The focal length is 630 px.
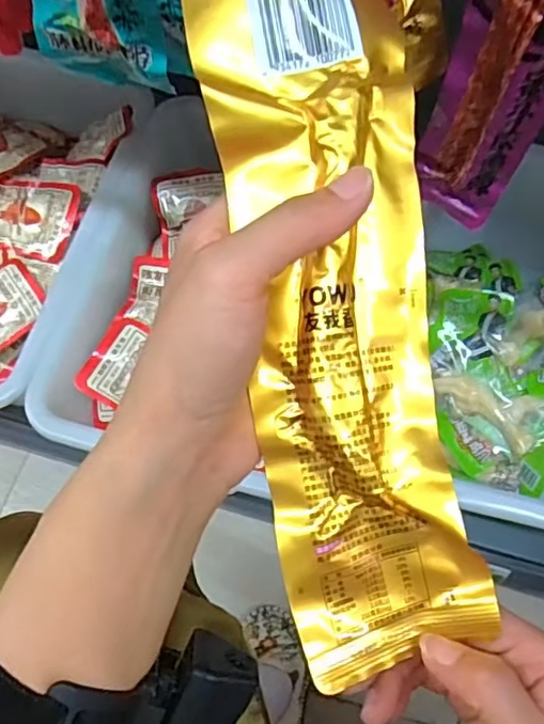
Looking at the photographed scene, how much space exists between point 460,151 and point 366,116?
248mm

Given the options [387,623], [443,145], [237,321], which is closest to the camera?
[237,321]

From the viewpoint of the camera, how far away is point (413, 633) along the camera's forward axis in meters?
0.241

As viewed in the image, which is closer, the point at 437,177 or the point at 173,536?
the point at 173,536

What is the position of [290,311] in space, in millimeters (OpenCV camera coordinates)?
(7, -18, 228)

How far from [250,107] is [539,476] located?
449 millimetres

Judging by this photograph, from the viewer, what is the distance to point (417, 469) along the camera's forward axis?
231 mm

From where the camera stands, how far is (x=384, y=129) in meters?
0.226

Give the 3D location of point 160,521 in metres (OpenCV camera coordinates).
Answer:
(-0.037, 0.054, 0.212)

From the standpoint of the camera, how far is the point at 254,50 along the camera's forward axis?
22.7 cm

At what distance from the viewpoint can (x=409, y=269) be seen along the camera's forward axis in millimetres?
231

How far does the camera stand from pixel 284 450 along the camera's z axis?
23.1 centimetres

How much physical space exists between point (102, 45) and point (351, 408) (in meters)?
0.258

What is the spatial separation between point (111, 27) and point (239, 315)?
23.1 centimetres

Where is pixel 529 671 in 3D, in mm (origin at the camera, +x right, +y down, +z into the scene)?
(97, 116, 224)

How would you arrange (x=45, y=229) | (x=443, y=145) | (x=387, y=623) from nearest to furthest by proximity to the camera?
(x=387, y=623)
(x=443, y=145)
(x=45, y=229)

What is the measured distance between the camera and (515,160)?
1.402ft

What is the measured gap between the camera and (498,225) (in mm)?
744

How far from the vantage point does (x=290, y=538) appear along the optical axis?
0.231 metres

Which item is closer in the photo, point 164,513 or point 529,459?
point 164,513

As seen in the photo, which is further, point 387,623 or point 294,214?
point 387,623

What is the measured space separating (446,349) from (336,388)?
0.427 m

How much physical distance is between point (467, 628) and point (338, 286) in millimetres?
141
